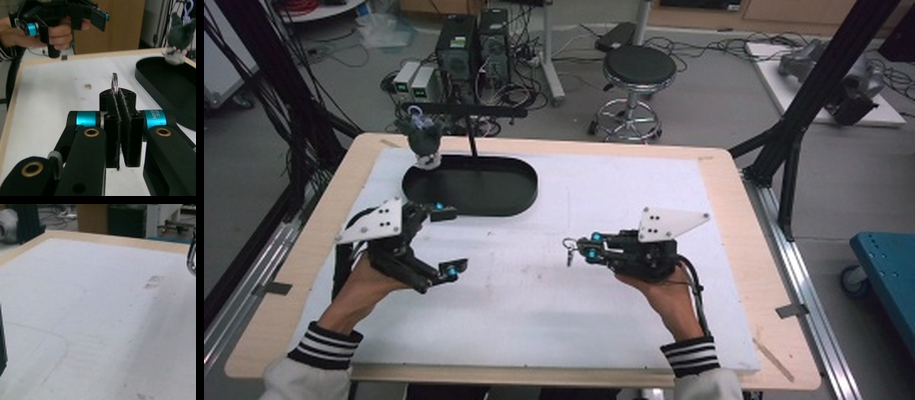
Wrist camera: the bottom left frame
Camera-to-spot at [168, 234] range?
2.64 m

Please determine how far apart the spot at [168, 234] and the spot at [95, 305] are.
2.40 m

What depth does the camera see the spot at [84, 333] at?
0.37 m

